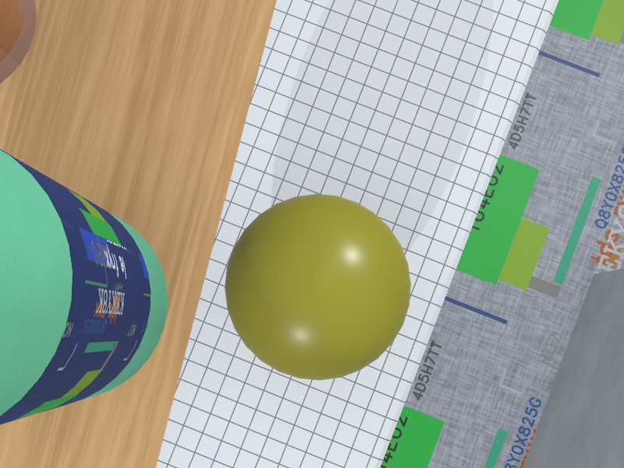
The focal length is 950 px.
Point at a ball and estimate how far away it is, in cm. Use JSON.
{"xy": [317, 287], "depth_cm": 31.1}
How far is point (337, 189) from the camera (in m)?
0.382
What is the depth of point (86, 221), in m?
0.262
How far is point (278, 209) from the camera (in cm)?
33.2
